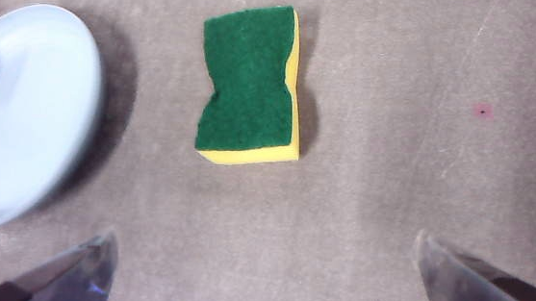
Q: How far away from the fingertips is the plate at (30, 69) in centimetres? Just the number.
A: 35.3
